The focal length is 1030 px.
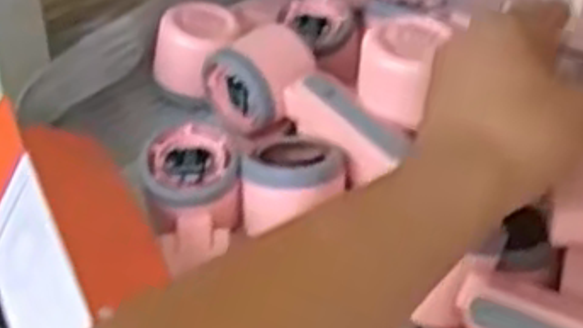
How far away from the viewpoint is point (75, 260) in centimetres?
47.9

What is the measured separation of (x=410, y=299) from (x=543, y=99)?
107mm

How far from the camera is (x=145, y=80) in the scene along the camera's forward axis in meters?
0.701

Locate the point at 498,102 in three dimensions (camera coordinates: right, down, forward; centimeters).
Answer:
(8.3, -2.5, 41.2)

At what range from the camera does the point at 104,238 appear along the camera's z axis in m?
0.515

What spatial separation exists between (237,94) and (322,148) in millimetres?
81

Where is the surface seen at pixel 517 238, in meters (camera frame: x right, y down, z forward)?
(0.110, 0.036, 0.502)

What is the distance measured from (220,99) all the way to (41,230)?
0.561 feet

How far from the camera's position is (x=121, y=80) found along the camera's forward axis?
688 mm

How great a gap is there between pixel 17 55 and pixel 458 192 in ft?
1.088

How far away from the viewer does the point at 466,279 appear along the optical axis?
1.587 feet

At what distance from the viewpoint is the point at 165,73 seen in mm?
694

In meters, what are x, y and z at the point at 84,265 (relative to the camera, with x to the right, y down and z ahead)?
(-0.096, 0.047, 0.480)

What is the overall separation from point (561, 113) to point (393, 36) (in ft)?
0.588

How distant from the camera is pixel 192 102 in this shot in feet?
2.329

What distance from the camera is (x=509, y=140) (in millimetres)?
403

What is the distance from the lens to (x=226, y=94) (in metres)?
0.636
